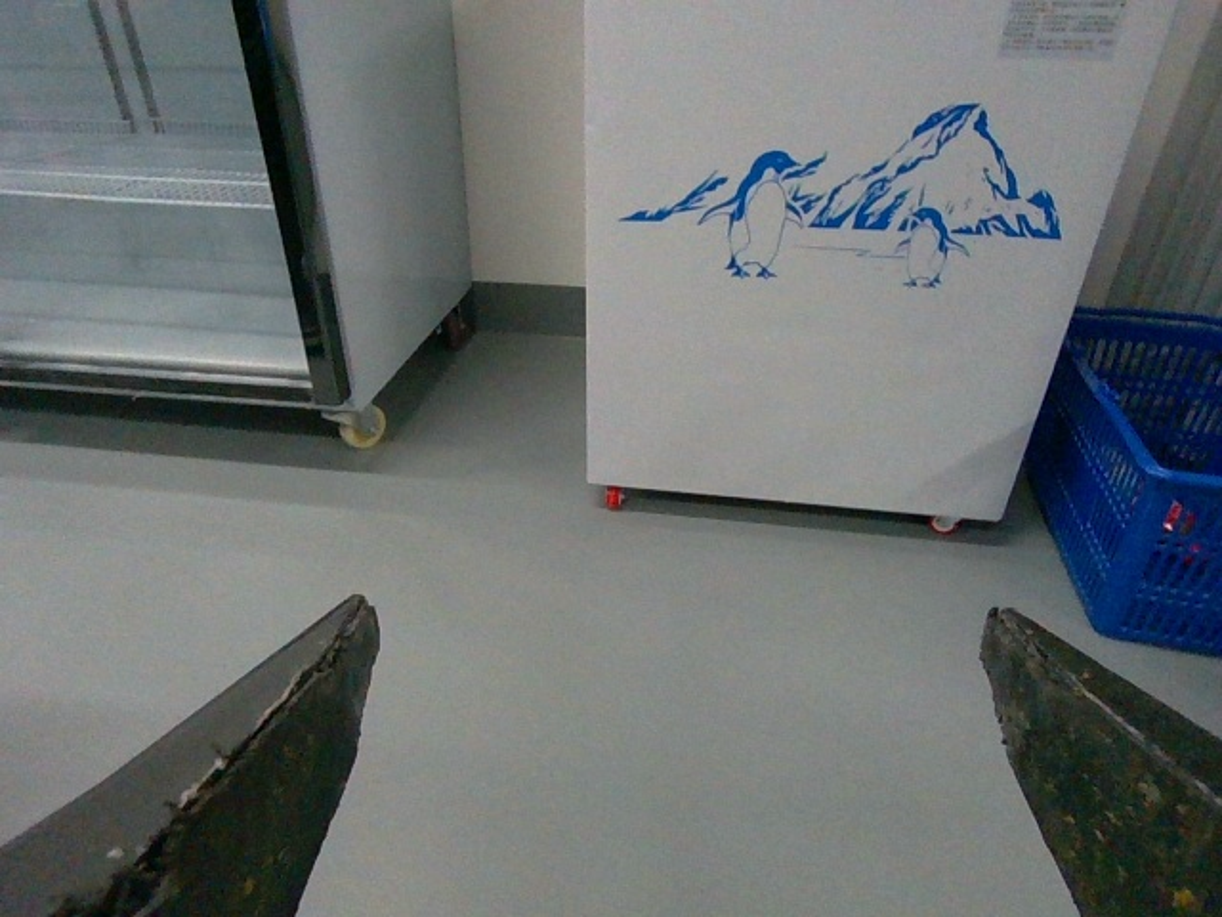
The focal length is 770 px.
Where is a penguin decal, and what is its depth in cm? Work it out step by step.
Position in the image: (760, 209)
Edge pixels: (726, 267), (785, 154)
Span in the image = √((785 − 726)² + (267 − 154)²) = 127 px
Physical span ≈ 11.4 cm
Distance = focal length × physical span ÷ span in the image = 770 × 11.4 ÷ 127 = 69.1 cm
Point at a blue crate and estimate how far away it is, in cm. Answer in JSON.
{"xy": [1127, 440], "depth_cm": 71.2}
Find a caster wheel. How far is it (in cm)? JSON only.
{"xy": [363, 438], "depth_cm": 105.8}
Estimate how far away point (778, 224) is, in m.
0.718
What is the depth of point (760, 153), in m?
0.690
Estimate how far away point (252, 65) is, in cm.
73.8
